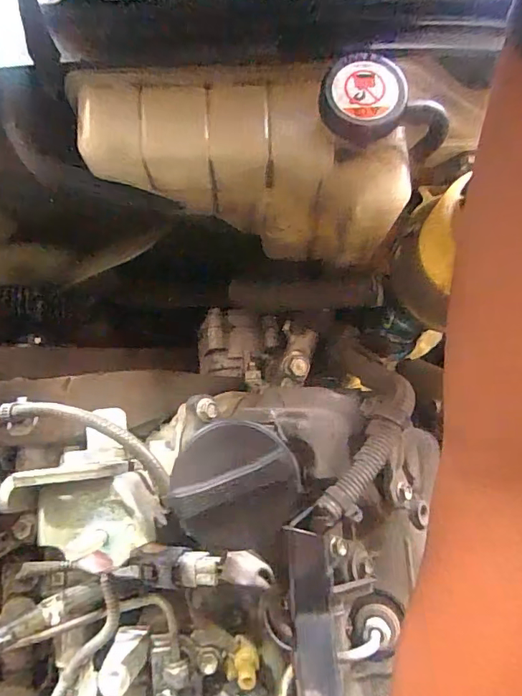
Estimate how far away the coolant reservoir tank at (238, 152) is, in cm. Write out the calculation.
Endpoints: (81, 158), (408, 150)
Actual size ≈ 22.8 cm
Size in pixels = √((408 - 81)² + (158 - 150)²) = 327 px
Focal length ≈ 490 px
Depth = focal length · actual size / size in pixels = 490 · 22.8 / 327 = 34.2 cm
